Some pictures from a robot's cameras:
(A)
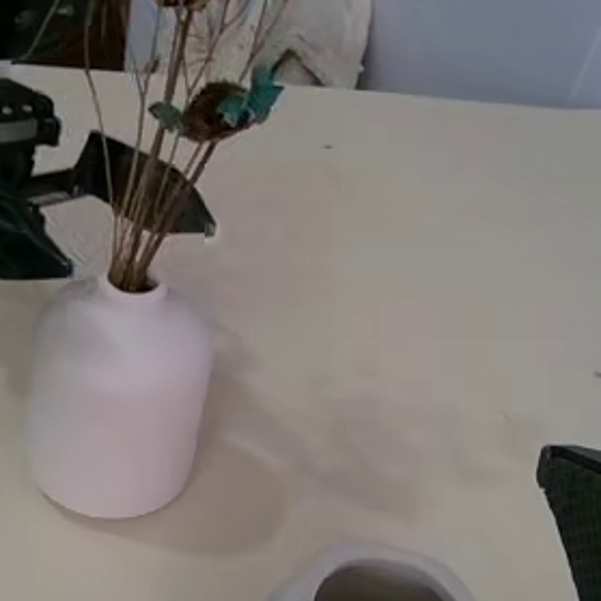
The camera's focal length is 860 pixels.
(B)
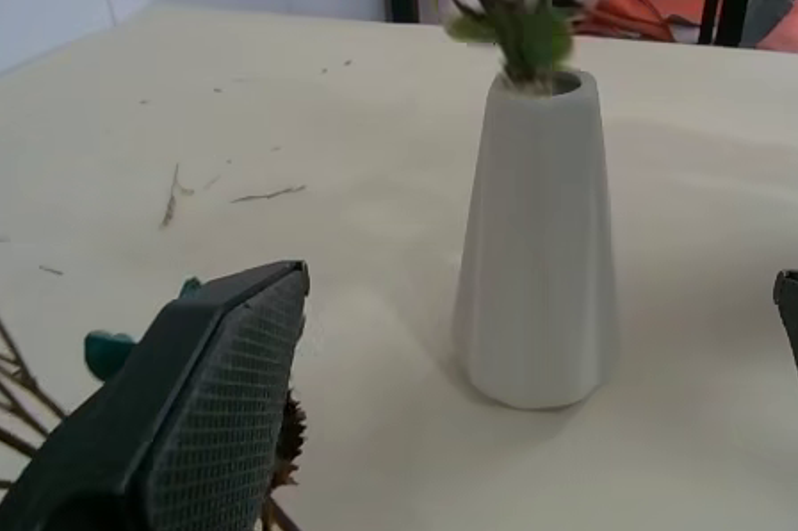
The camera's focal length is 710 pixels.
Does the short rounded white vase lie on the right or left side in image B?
Right.
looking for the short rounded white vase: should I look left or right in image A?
Left.
